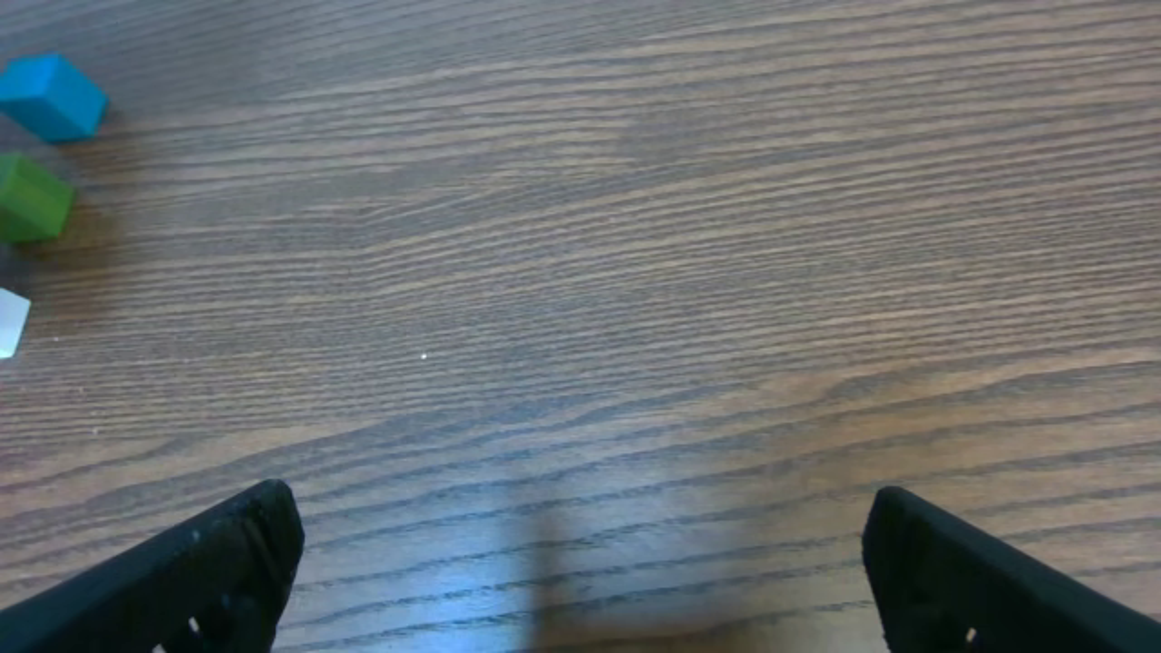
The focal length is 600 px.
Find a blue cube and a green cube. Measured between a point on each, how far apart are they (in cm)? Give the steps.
Blue cube: pixel (46, 95), depth ≈ 27.2 cm
Green cube: pixel (28, 196), depth ≈ 25.0 cm
Offset across the image ≈ 5.3 cm
Depth offset = 27.2 − 25.0 = 2.2 cm
Distance = √(offset across the image² + depth offset²) = √(5.3² + 2.2²) = 5.7 cm
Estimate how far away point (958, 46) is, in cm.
24.0
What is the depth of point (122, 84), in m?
0.300
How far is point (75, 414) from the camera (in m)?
0.223
